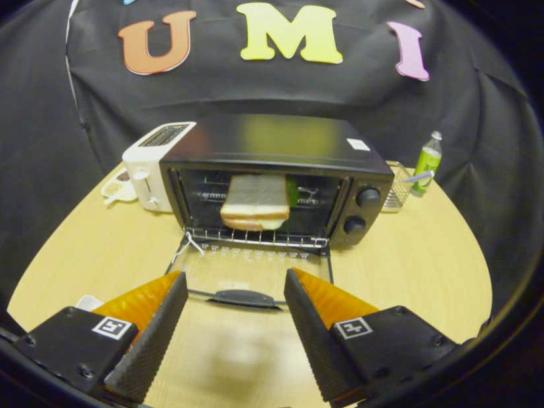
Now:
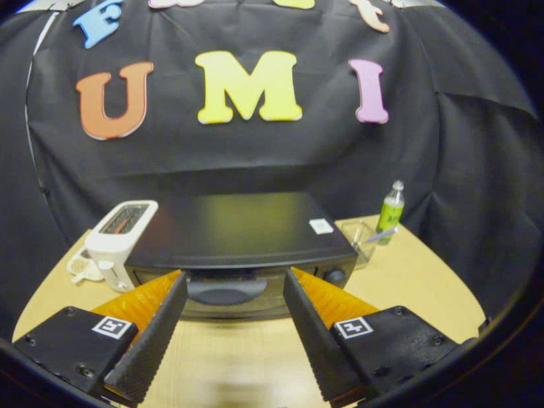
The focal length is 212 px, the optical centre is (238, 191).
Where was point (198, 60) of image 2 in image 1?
[240, 8]
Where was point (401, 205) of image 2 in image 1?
[438, 157]
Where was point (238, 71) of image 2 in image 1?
[279, 18]
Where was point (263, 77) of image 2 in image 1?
[304, 25]
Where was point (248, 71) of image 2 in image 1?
[289, 19]
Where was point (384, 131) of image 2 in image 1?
[425, 90]
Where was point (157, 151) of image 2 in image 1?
[199, 85]
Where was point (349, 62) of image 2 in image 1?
[388, 23]
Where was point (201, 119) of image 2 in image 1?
[243, 55]
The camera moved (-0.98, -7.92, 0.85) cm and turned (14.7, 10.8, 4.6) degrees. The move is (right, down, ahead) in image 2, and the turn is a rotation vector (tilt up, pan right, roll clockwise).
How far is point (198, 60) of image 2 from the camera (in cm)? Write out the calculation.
Same point in image 1: (240, 8)
Lens distortion: too large to triangulate
Estimated depth ≈ 59.6 cm
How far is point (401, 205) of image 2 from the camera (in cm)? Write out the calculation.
Same point in image 1: (438, 157)
Lens distortion: too large to triangulate
Estimated depth ≈ 45.3 cm
